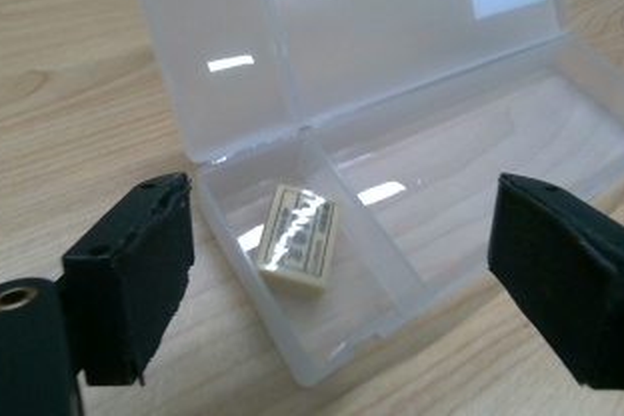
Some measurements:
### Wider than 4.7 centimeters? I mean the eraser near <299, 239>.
No

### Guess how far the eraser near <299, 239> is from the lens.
0.140 meters or so.

